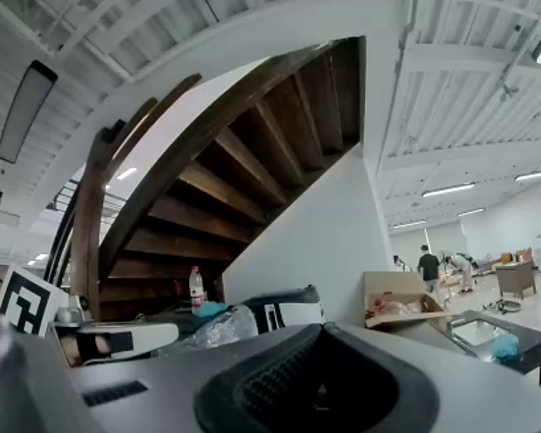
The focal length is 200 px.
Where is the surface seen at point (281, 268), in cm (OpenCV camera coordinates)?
(9.6, 51.8, 197.9)

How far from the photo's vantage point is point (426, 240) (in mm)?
4163

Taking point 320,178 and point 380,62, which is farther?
point 320,178

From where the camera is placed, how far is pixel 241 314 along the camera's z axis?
901 millimetres

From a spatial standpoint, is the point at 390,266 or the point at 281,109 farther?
the point at 390,266

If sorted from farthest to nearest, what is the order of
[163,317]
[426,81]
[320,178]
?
[320,178] > [426,81] > [163,317]

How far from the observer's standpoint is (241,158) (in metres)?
1.265

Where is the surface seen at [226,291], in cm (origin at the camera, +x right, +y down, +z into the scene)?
(-50.1, 81.7, 215.8)

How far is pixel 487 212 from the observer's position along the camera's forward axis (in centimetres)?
323.5

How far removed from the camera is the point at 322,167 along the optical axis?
6.469ft

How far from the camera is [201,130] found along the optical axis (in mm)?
1005

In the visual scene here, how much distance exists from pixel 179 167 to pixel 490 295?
588.8 centimetres

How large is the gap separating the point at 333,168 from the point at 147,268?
1910 mm

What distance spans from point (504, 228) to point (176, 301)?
6.710 m

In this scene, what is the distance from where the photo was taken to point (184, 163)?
1.007m

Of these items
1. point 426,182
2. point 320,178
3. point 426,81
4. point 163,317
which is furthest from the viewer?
point 426,182

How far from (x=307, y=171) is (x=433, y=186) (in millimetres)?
2986

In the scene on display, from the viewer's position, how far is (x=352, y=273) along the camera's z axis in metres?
1.733

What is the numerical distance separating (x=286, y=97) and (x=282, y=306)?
4.560ft

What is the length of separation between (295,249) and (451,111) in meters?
2.265

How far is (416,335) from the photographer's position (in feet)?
1.941

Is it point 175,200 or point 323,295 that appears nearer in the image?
point 175,200

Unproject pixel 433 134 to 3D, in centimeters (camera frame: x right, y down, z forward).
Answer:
(193.0, -107.2, 184.6)
